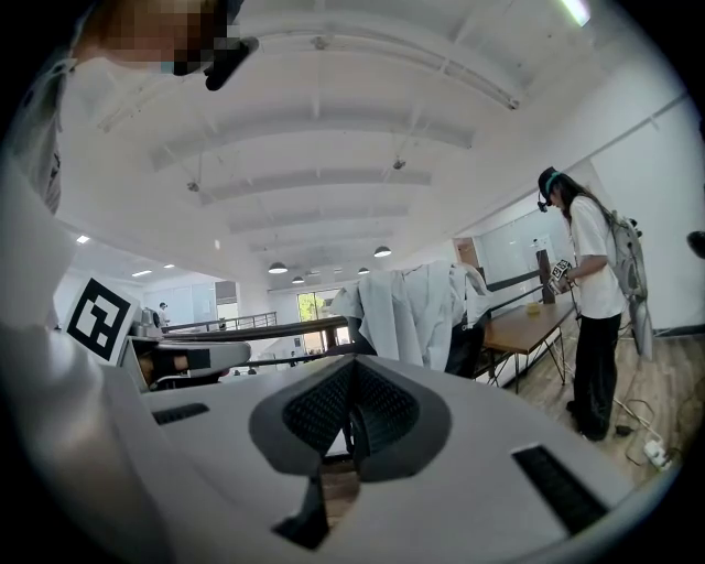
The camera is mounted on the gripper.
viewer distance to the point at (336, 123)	6 feet
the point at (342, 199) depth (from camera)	14 feet
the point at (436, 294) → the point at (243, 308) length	22 feet
